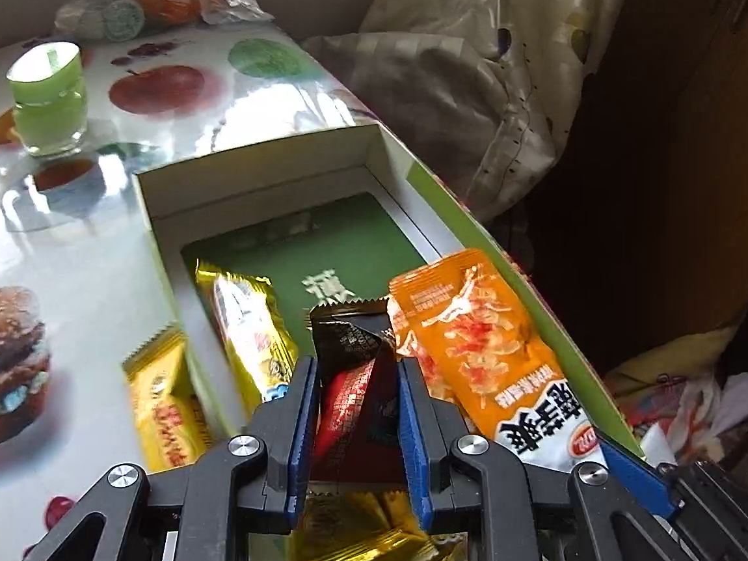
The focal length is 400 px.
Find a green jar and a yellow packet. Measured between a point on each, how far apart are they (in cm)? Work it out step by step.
Green jar: pixel (50, 114), depth: about 18.5 cm
Yellow packet: pixel (259, 346), depth: about 13.6 cm
Offset across the image: about 20.1 cm
Depth offset = 18.5 - 13.6 = 4.9 cm
Distance = sqrt(offset across the image^2 + depth offset^2) = sqrt(20.1^2 + 4.9^2) = 20.7 cm
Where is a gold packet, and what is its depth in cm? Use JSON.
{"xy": [166, 407], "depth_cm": 12.1}
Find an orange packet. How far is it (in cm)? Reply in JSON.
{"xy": [462, 311], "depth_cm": 16.2}
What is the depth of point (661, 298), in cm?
67.0
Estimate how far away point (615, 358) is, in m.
0.794
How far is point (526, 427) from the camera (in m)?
0.133
